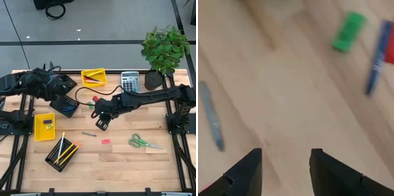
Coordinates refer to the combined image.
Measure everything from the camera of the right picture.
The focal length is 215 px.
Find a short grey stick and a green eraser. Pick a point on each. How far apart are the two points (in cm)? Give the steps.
Short grey stick: at (211, 124), depth ~ 25.9 cm
Green eraser: at (349, 30), depth ~ 24.4 cm
Difference across the image ~ 19.4 cm
Depth difference = 25.9 - 24.4 = 1.5 cm
Total distance = sqrt(difference across the image**2 + depth difference**2) = sqrt(19.4**2 + 1.5**2) = 19.5 cm
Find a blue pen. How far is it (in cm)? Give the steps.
Location: (377, 55)
Edge pixels: (369, 95), (389, 20)
Size in pixels = sqrt((389 - 369)**2 + (95 - 20)**2) = 78 px
Physical size ~ 8.8 cm
Depth = focal length * physical size / size in pixels = 215 * 8.8 / 78 = 24.3 cm
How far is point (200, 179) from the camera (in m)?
0.257
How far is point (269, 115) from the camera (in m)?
0.252
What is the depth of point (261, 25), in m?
0.260
